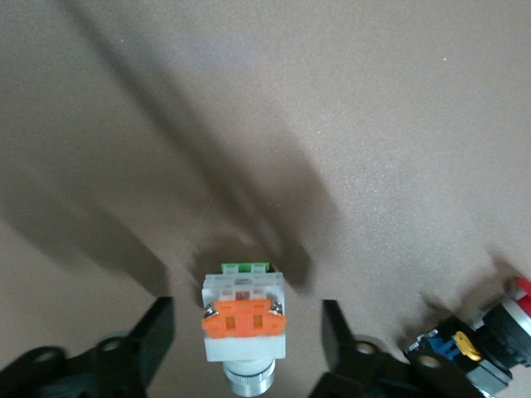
### How long is a straight line from the fingertips to the pale grey-white button at x=244, y=323?
Approximately 27mm.

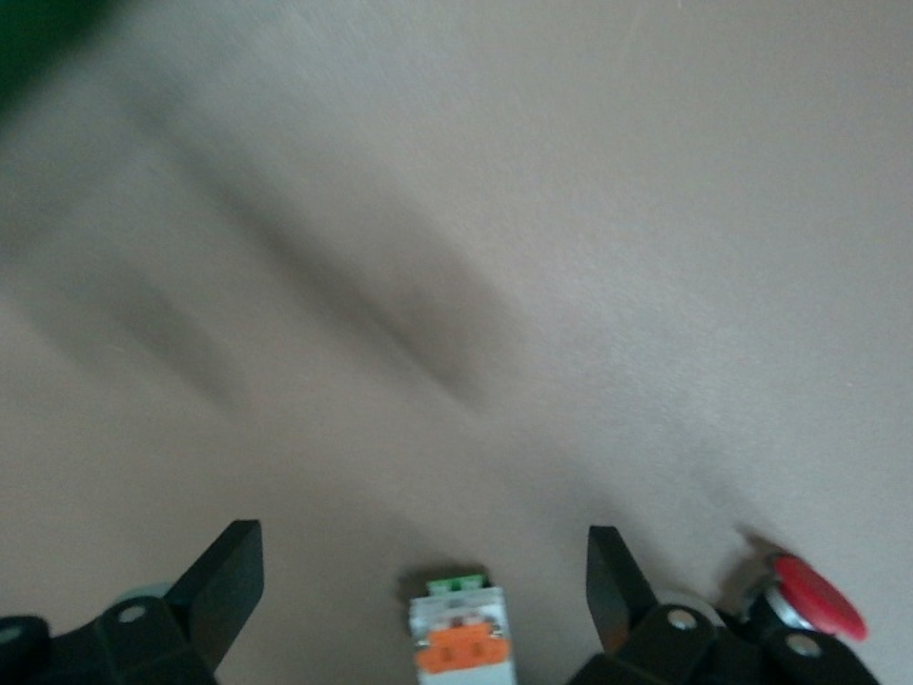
### How long is a straight line from the fingertips to the orange connector at x=458, y=634?
Approximately 70mm.

